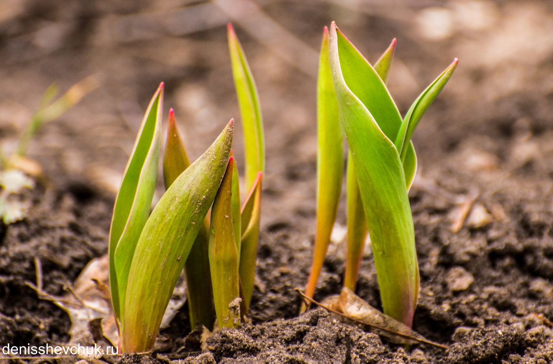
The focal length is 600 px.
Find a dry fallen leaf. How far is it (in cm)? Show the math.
Location: (370, 318)
Edge pixels: (297, 289), (447, 348)
Size in pixels = sqrt((447 - 297)**2 + (348 - 289)**2) = 161 px
Actual size ~ 5.0 cm
Depth = focal length * actual size / size in pixels = 600 * 5.0 / 161 = 18.6 cm
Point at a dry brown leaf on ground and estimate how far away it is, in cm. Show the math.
Location: (97, 302)
Edge pixels: (27, 283), (179, 308)
Size in pixels = sqrt((179 - 27)**2 + (308 - 283)**2) = 154 px
Actual size ~ 5.4 cm
Depth = focal length * actual size / size in pixels = 600 * 5.4 / 154 = 21.0 cm
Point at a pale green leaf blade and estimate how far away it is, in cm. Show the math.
Location: (379, 195)
Edge pixels: (334, 25), (409, 325)
Size in pixels = sqrt((409 - 334)**2 + (325 - 25)**2) = 309 px
Actual size ~ 8.6 cm
Depth = focal length * actual size / size in pixels = 600 * 8.6 / 309 = 16.7 cm
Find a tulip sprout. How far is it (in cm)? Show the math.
Location: (186, 223)
Edge pixels: (149, 349), (230, 26)
Size in pixels = sqrt((230 - 149)**2 + (349 - 26)**2) = 333 px
Actual size ~ 9.4 cm
Depth = focal length * actual size / size in pixels = 600 * 9.4 / 333 = 16.9 cm
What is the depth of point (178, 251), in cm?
16.4
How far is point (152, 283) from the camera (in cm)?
16.6
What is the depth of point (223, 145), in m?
0.156
